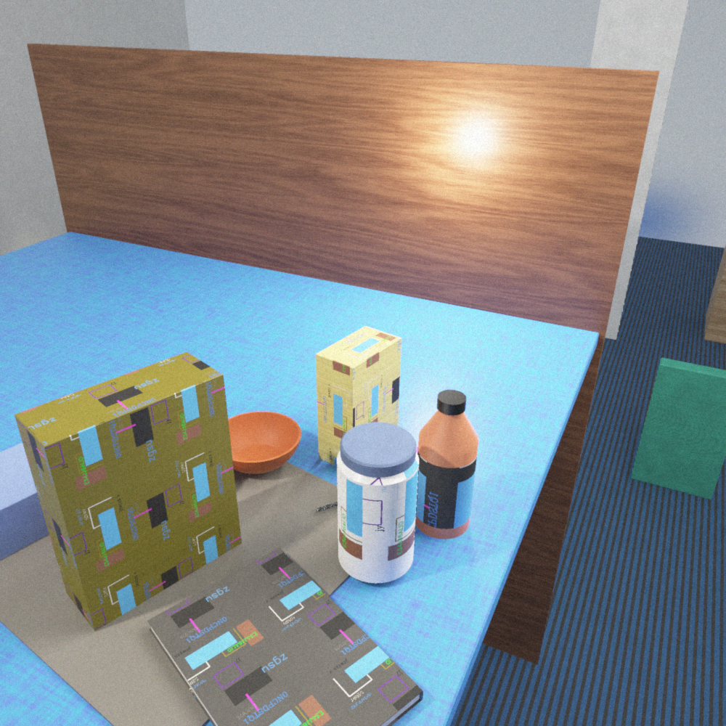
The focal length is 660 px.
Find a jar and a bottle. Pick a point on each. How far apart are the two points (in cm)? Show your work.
Jar: at (377, 501), depth ≈ 61.4 cm
Bottle: at (446, 469), depth ≈ 68.7 cm
Difference across the image ≈ 7.6 cm
Depth difference = 68.7 - 61.4 = 7.3 cm
Distance = √(difference across the image² + depth difference²) = √(7.6² + 7.3²) = 10.5 cm
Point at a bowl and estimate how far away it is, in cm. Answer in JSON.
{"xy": [262, 441], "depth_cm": 87.7}
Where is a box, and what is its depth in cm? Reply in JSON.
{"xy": [134, 482], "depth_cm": 59.0}
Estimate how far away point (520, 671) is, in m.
1.612
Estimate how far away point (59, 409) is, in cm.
56.2
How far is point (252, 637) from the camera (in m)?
0.599
